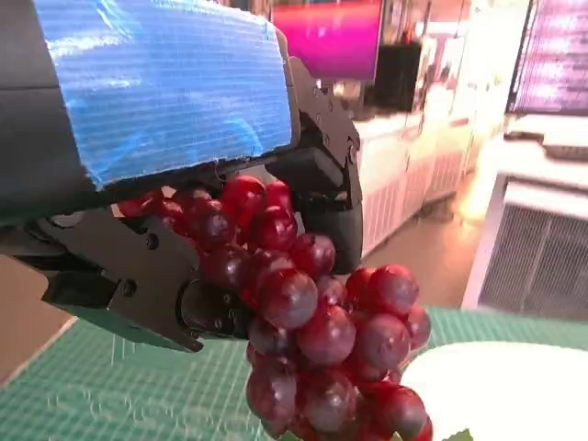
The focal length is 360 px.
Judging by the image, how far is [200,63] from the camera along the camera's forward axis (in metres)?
0.06

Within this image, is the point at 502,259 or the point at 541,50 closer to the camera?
the point at 541,50

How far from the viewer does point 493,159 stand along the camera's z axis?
3.542ft

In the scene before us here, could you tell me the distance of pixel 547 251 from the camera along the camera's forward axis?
1411 mm

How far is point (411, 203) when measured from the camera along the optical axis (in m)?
2.56

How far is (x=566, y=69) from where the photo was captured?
3.541 feet

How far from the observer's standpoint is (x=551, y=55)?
1085 millimetres

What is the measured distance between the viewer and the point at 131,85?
55mm

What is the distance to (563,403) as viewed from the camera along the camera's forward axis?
0.26m

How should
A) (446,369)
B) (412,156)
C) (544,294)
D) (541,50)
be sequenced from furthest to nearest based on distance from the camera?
(412,156) > (544,294) > (541,50) > (446,369)

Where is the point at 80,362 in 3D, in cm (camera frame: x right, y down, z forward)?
(-18.1, 11.9, 30.3)

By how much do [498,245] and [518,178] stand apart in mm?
480

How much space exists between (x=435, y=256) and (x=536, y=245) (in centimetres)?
82.9

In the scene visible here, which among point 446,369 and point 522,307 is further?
point 522,307

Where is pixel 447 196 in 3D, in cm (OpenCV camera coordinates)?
(143.1, -24.7, 331.3)

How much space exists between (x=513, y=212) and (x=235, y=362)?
1429 mm

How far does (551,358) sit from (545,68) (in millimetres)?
1181

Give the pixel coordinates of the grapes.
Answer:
(312,322)
